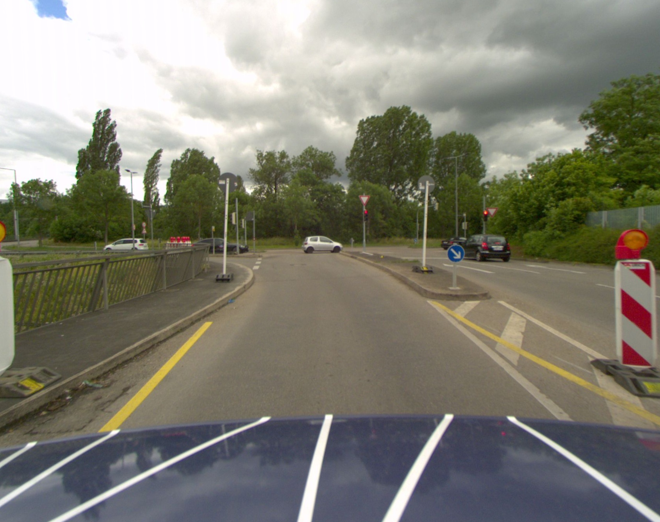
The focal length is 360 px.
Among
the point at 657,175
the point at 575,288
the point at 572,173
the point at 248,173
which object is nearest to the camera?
the point at 575,288

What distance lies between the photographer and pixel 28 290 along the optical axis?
18185mm

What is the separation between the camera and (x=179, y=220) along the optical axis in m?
67.3

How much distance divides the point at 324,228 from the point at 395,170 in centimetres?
1727

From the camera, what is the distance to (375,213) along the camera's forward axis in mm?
57303

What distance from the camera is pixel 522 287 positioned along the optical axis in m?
8.95

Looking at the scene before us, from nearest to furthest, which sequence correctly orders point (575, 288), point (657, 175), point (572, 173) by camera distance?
point (575, 288)
point (572, 173)
point (657, 175)

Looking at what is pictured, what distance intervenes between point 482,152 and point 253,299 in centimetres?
7900

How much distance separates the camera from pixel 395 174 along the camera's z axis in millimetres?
63461

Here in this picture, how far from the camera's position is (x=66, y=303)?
228 inches

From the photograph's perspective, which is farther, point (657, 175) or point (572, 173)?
point (657, 175)

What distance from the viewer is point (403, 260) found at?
1544 centimetres

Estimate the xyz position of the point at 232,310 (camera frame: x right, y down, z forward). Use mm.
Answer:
(-2155, 1069, 7886)

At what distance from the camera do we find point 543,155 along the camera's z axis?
2376 centimetres

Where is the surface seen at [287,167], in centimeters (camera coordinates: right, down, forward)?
(-709, -1516, 5698)

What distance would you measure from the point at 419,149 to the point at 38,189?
192 feet

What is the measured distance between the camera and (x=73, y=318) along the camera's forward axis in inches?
240

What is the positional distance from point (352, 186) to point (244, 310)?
4462 centimetres

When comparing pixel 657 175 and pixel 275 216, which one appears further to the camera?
pixel 275 216

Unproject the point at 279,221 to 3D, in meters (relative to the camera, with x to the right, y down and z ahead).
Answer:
(-8.03, -6.23, 55.35)

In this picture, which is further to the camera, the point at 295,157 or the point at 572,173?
the point at 295,157

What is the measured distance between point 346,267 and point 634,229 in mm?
12914

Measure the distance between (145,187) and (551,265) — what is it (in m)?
65.7
